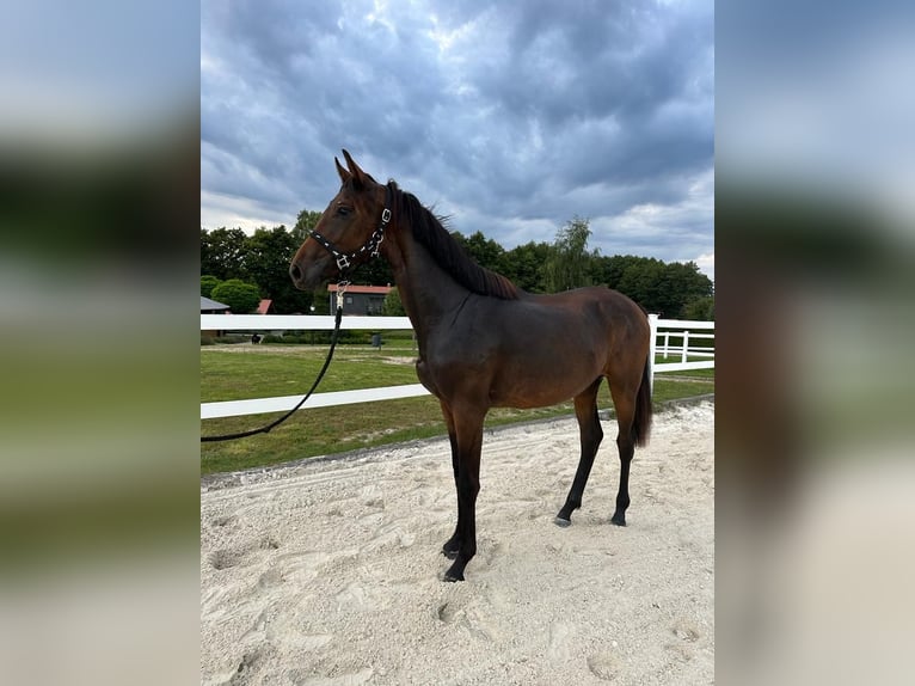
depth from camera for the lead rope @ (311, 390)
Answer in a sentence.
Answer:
The depth of the lead rope @ (311, 390) is 8.7 ft.
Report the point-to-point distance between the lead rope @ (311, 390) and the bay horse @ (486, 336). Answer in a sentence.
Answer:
A straight line from the lead rope @ (311, 390) to the bay horse @ (486, 336) would be 3.1 ft long.
